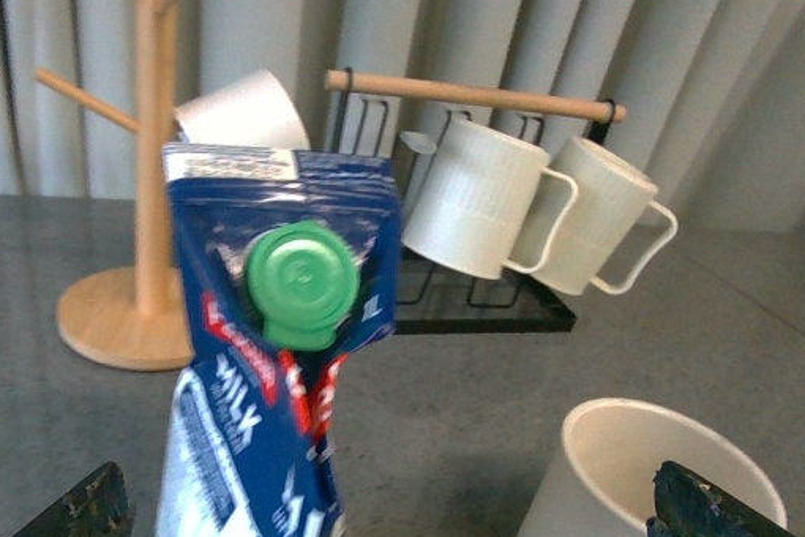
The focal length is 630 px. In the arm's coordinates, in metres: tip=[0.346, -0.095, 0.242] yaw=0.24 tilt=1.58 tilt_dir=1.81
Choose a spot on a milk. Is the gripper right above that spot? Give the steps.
Milk: at (270, 487)
Spot straight below the gripper: below the image
Error right in the image ≈ -0.014 m
Error up in the image ≈ 0.055 m
Image right, in the arm's axes = (cos(yaw), sin(yaw)) = (cos(0.24), sin(0.24)) = (0.971, 0.238)
Image up, in the arm's axes = (-sin(yaw), cos(yaw)) = (-0.238, 0.971)
Move = error right × image right + error up × image up = -0.014 × (0.971, 0.238) + 0.055 × (-0.238, 0.971) = (-0.027, 0.050) m
Target = tip + move = (0.346, -0.095) + (-0.027, 0.050) = (0.319, -0.045) m
Distance to move = √((-0.027)² + 0.050²) = 0.057 m
Lined up (within 0.02 m)? 0.057 ≥ 0.02, so no
